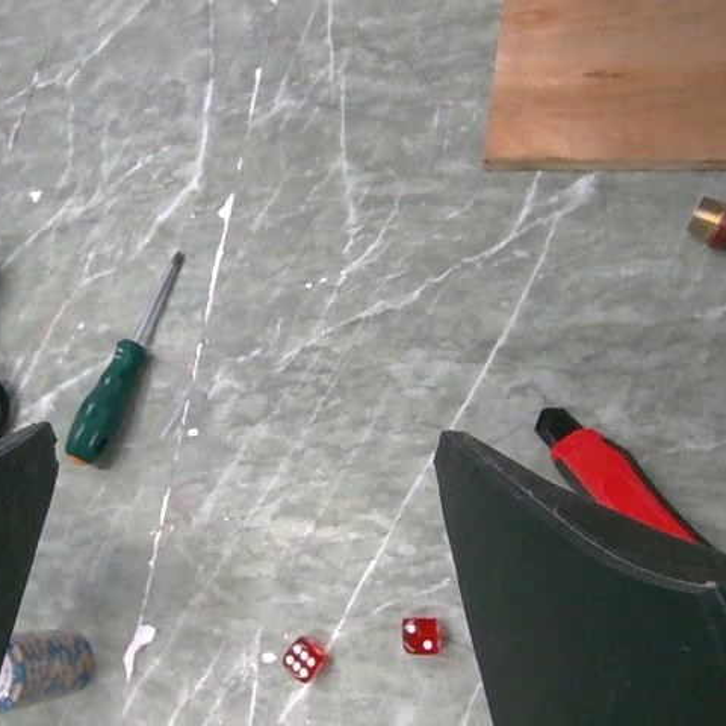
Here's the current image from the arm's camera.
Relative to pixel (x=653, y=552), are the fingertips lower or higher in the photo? higher
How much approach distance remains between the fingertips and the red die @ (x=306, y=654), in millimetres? 23 mm
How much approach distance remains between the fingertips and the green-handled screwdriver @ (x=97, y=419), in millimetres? 164 mm
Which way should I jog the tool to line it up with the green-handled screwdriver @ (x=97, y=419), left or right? left
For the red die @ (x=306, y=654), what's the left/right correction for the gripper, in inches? 1.0 in right
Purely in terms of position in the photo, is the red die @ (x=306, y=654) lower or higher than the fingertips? lower
